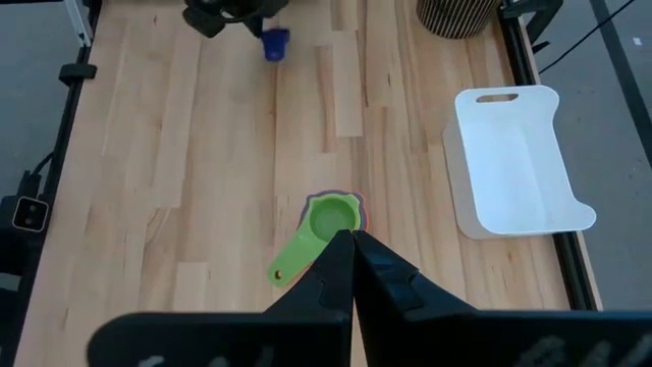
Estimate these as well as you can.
Q1. Does point column 636, row 210 or point column 82, row 149 sit farther from the camera?
A1. point column 636, row 210

Q2. what is distance of point column 264, row 129 to the camera
A2. 519 millimeters

Q3. Nearer to camera: point column 646, row 244, or point column 89, row 248?
A3. point column 89, row 248

Q4. Quick check: how far is point column 89, row 248 from point column 264, row 129?
A4. 303 millimeters

Q5. How far from the camera would you say point column 123, row 270 is?
A5. 456 millimeters

